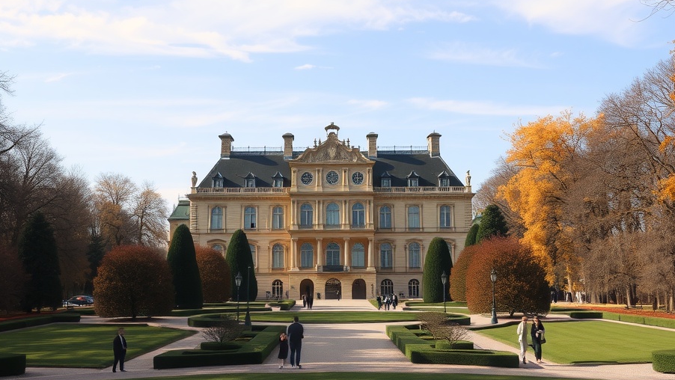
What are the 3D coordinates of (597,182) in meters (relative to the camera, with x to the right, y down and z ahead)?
(14.03, -0.42, 36.68)

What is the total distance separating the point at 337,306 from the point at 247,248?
8.14m

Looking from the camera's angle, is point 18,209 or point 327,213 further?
point 327,213

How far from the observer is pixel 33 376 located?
16.3 metres

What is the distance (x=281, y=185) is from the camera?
65.9 metres

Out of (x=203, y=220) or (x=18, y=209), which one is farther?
(x=203, y=220)

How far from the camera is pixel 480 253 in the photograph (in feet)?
122

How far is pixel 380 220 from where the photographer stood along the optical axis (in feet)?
217

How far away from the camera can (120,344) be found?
1678 cm

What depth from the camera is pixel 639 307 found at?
4340 cm

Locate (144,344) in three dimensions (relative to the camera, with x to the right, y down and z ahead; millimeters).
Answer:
(-6651, 5333, 23224)

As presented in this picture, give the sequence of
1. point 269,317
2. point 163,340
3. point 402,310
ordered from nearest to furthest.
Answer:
point 163,340
point 269,317
point 402,310

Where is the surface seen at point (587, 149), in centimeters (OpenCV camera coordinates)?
(1631, -262, 4444)

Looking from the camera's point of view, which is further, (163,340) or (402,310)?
(402,310)

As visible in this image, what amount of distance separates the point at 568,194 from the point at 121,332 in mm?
33247

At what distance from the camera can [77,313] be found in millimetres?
38517

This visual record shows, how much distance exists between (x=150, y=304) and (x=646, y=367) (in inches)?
951

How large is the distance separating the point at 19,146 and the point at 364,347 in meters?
22.5

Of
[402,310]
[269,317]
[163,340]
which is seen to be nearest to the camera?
[163,340]

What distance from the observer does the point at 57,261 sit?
43.2 meters

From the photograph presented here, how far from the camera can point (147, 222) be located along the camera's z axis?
7030 centimetres

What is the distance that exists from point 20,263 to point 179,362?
25391 millimetres

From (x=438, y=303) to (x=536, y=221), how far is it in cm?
1025
